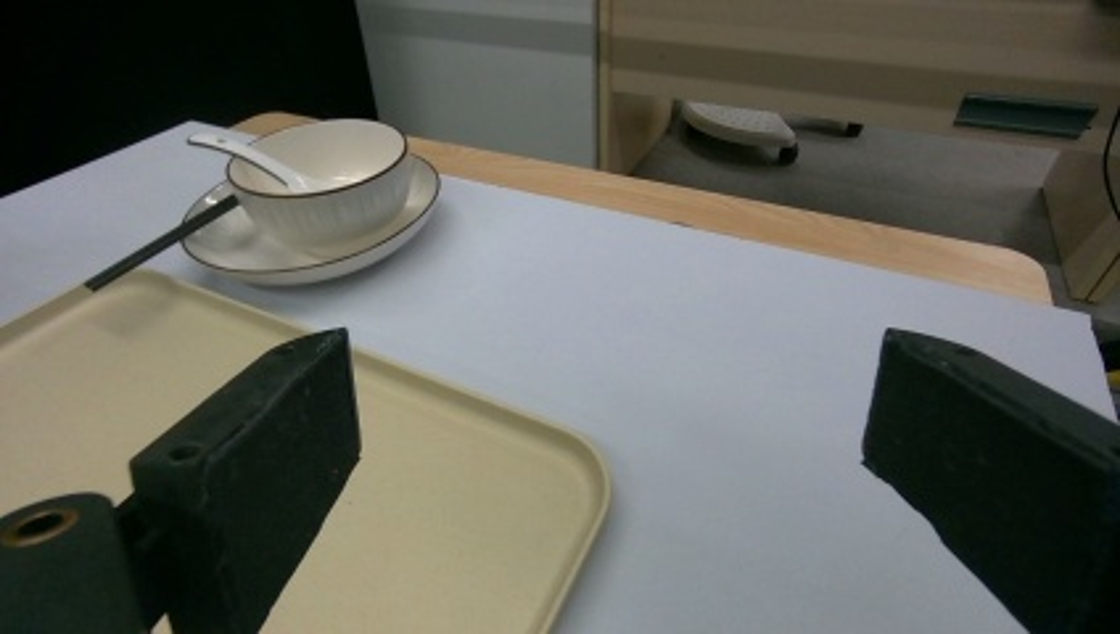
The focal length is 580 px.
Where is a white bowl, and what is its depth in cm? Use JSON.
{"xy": [347, 151], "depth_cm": 41.6}
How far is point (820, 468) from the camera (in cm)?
26.1
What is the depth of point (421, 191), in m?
0.422
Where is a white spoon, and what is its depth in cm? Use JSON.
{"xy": [257, 159], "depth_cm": 37.6}
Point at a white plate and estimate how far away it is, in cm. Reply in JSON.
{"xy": [228, 244], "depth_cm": 40.9}
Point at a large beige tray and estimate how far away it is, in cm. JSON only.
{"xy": [450, 550], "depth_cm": 23.6}
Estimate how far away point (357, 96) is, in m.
1.577
